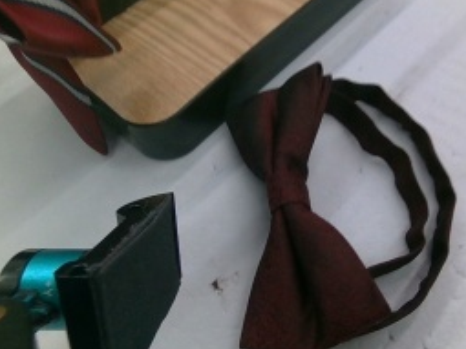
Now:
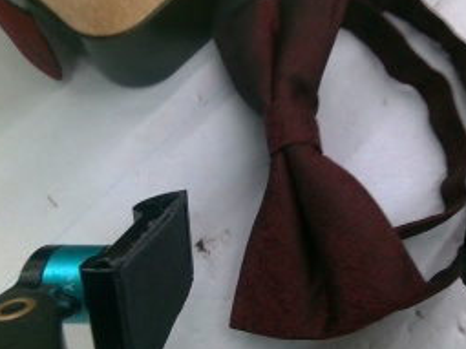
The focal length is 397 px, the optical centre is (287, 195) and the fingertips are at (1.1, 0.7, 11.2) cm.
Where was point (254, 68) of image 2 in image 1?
[258, 146]
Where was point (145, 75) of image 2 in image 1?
[171, 150]
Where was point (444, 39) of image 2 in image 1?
[405, 121]
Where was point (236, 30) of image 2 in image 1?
[244, 117]
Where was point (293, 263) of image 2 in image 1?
[290, 294]
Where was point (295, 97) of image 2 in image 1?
[289, 168]
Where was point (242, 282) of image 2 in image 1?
[249, 311]
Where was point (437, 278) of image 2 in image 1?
[404, 307]
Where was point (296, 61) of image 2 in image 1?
[291, 141]
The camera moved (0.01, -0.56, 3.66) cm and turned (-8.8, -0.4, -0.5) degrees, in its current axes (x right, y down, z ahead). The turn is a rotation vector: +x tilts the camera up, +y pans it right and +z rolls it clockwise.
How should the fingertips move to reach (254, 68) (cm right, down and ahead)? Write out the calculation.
In image 1: (258, 146)
Lens distortion: small
Corrected for the turn = (258, 146) rotated by (8.8, 0.4, 0.5) degrees = (261, 82)
Shift in y = 82 - 68 = 14 px
Pixels from centre = 82 - 195 = -113 px
Depth = (focal length * move down - pixels from centre * move ahead) / shift = (397 * (-0.56) - (-113) * 3.66) / 14 = (-222.32 - (-413.58)) / 14 = 191.26 / 14 = 13.7 cm
Right of the camera = (x - centre x) * depth / focal length = (254 - 287) * 13.7 / 397 = -1.1 cm
Down from the camera = (y - centre y) * depth / focal length = (68 - 195) * 13.7 / 397 = -4.4 cm
From the fingertips = (right, down, depth) - fingertips = (-1.1, -4.4, 13.7) - (1.1, 0.7, 11.2) = (-2.2, -5.1, 2.5) cm
Between the fingers? no
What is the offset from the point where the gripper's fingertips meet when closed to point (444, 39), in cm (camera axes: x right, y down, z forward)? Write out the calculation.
In image 1: (405, 121)
Lens distortion: small
Corrected for the turn = (405, 121) rotated by (8.8, 0.4, 0.5) degrees = (414, 56)
Shift in x = 414 - 444 = -30 px
Pixels from centre = 414 - 287 = 127 px
Depth = (focal length * move right - pixels from centre * move ahead) / shift = (397 * 0.01 - 127 * 3.66) / (-30) = (3.97 - 464.82) / (-30) = -460.85 / (-30) = 15.4 cm
Right of the camera = (x - centre x) * depth / focal length = (444 - 287) * 15.4 / 397 = 6.1 cm
Down from the camera = (y - centre y) * depth / focal length = (39 - 195) * 15.4 / 397 = -6.1 cm
From the fingertips = (right, down, depth) - fingertips = (6.1, -6.1, 15.4) - (1.1, 0.7, 11.2) = (5.0, -6.8, 4.2) cm
Between the fingers? no
